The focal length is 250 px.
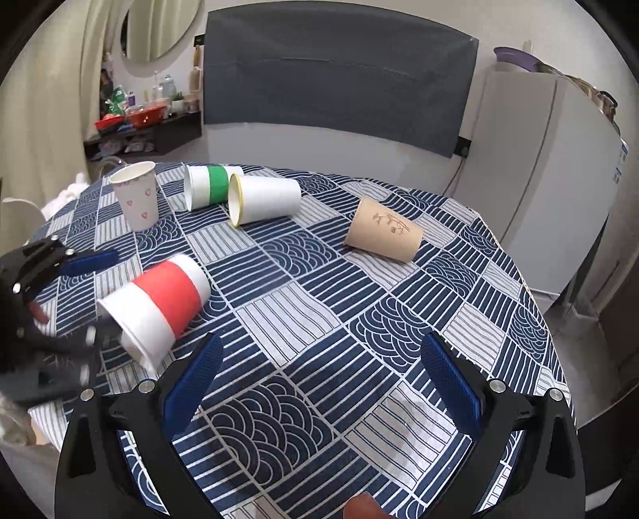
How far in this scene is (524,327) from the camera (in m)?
0.24

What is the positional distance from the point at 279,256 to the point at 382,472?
0.805 feet

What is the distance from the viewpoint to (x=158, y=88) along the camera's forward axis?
76.5 centimetres

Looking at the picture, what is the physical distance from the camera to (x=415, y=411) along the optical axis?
0.17 meters

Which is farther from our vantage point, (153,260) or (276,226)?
(276,226)

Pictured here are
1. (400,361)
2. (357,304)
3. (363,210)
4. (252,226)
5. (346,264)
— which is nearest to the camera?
(400,361)

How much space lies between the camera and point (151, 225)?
0.993 ft

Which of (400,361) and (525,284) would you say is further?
(525,284)

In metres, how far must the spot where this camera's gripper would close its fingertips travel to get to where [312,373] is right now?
0.08

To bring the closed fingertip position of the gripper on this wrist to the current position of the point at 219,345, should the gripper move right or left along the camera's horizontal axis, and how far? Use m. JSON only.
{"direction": "left", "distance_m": 0.049}

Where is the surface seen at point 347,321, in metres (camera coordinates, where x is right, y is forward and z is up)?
(0.028, 0.229, -0.053)

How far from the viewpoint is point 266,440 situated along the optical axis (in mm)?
140

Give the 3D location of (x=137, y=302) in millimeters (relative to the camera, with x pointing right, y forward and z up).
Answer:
(-125, 135, -25)

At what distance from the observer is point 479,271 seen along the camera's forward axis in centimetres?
31.3

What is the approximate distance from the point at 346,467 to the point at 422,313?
0.17m

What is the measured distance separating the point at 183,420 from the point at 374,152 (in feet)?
3.49

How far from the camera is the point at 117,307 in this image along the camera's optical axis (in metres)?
0.12

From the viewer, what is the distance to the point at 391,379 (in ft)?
0.61

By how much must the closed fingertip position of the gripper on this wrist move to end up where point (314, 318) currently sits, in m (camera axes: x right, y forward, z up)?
(-0.005, 0.098, -0.013)

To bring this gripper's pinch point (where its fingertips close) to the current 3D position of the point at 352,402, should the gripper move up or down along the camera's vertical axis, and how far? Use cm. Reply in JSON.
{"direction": "down", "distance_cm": 7.0}

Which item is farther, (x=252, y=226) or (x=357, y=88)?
(x=357, y=88)

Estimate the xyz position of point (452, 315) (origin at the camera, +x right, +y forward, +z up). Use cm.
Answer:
(15.3, 24.7, -5.7)

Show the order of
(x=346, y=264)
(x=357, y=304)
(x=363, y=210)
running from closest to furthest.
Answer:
(x=357, y=304)
(x=363, y=210)
(x=346, y=264)

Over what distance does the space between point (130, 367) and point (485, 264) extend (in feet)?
1.56

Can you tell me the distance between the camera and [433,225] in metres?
0.39

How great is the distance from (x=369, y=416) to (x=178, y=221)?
34.7 cm

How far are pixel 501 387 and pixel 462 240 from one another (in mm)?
368
